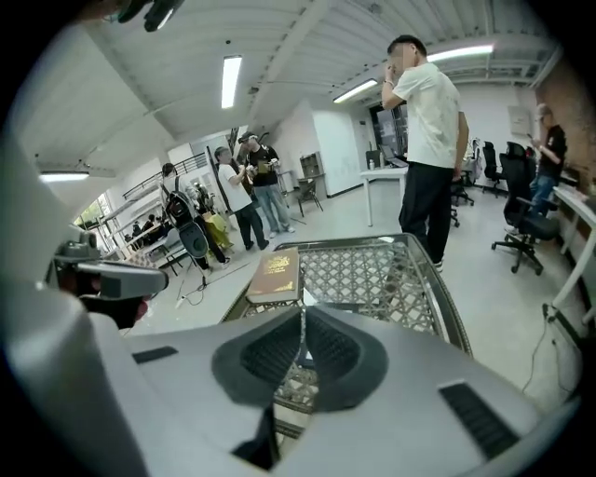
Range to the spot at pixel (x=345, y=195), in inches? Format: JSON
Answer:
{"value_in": 147.5}
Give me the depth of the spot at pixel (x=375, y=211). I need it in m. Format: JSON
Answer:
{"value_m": 2.303}
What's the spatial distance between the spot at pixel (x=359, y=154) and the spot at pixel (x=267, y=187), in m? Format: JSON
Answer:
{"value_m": 3.513}
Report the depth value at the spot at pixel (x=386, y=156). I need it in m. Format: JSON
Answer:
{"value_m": 1.560}
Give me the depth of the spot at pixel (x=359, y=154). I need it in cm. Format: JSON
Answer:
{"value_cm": 391.0}
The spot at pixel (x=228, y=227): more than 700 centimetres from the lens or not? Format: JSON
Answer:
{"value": false}
